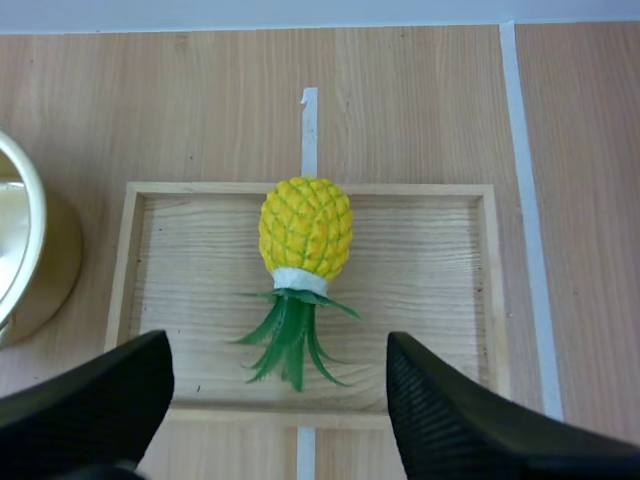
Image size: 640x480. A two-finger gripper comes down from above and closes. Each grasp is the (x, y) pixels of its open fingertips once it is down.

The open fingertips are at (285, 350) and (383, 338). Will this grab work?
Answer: No

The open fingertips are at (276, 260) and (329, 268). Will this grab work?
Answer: No

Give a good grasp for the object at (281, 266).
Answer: [[239, 258], [369, 274]]

